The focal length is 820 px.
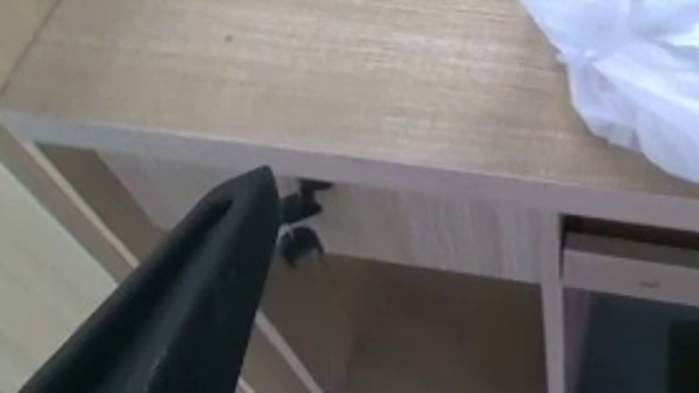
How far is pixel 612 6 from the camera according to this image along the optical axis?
279 mm

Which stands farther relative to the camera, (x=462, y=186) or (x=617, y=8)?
(x=462, y=186)

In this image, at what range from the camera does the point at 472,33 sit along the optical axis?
1.432 ft

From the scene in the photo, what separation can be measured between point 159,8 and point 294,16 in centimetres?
7.9

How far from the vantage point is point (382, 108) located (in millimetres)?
422

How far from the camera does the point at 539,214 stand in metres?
0.42

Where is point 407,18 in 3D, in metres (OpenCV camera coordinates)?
(0.032, -0.096, 0.451)

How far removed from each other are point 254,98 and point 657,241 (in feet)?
0.76

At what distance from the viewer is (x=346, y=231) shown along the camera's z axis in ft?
1.60

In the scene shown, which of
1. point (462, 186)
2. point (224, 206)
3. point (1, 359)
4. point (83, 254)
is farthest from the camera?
point (1, 359)

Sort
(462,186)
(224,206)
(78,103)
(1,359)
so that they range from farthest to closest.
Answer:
(1,359), (78,103), (462,186), (224,206)

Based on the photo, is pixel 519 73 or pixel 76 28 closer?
pixel 519 73

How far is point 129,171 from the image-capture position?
0.52 meters

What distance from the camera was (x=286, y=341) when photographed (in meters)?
0.78

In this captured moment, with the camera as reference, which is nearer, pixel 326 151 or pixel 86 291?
pixel 326 151

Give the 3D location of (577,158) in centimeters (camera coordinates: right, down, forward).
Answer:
(10.9, -1.8, 38.4)

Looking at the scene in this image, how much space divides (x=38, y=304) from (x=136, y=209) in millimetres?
147

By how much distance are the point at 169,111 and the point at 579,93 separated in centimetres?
21.2

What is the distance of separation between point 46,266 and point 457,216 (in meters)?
0.31

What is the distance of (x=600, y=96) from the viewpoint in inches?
14.61

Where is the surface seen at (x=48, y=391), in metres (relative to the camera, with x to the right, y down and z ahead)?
(-0.030, 0.020, 0.091)

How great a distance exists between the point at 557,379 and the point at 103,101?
41.2cm

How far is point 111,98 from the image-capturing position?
0.46 metres
